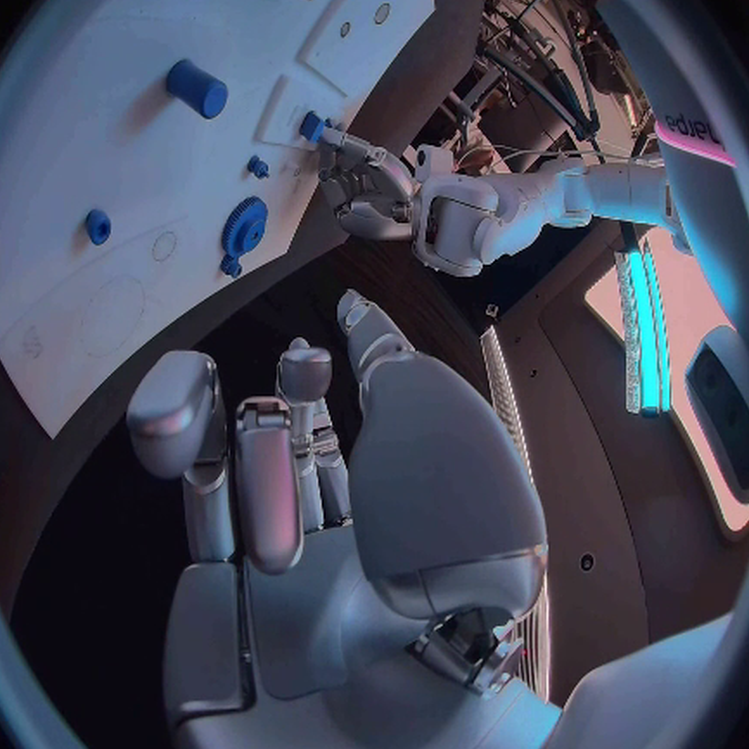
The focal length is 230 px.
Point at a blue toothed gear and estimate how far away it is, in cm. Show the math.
Position in the image: (243, 232)
Edges: (223, 272), (259, 199)
Span in pixels = sqrt((259 - 223)**2 + (272 - 199)**2) = 81 px
True span ~ 7.9 cm
Distance from the camera = focal length * true span / span in pixels = 230 * 7.9 / 81 = 22.4 cm
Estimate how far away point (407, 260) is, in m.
2.18
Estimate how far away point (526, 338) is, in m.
2.36
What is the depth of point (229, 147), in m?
0.13
